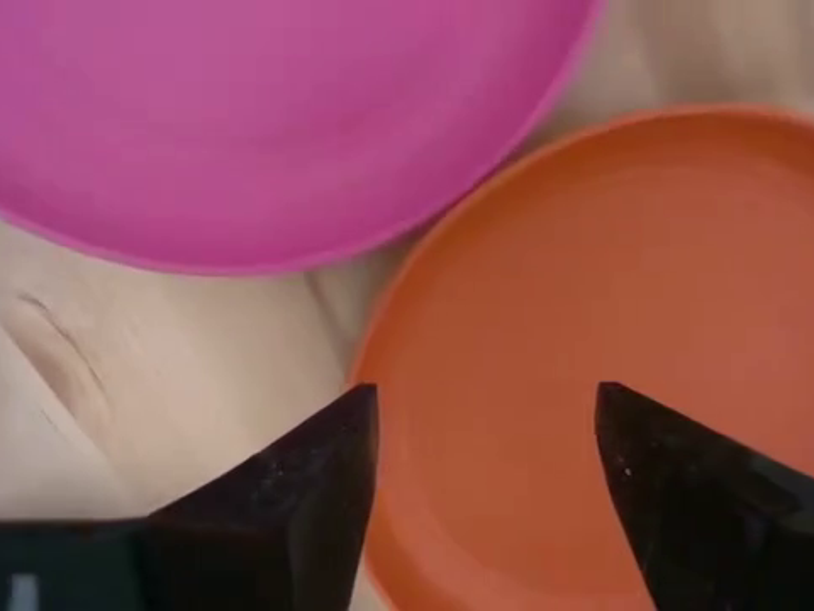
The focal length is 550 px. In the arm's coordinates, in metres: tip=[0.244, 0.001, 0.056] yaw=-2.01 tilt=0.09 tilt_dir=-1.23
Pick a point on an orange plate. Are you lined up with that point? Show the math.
Orange plate: pixel (704, 260)
Spot straight below the gripper: (466, 310)
Gap right in the picture ~ 0.076 m
Gap up in the picture ~ 0.014 m
Picture right, in the arm's axes = (cos(yaw), sin(yaw)) = (cos(-2.01), sin(-2.01)) = (-0.425, -0.905)
Picture up, in the arm's axes = (-sin(yaw), cos(yaw)) = (0.905, -0.425)
Move = gap right * picture right + gap up * picture up = 0.076 * (-0.425, -0.905) + 0.014 * (0.905, -0.425) = (-0.020, -0.075) m
Goal = tip + move = (0.244, 0.001) + (-0.020, -0.075) = (0.224, -0.074) m
Distance to move = sqrt((-0.020)**2 + (-0.075)**2) = 0.078 m
Lined up (within 0.02 m)? 0.078 >= 0.02, so no
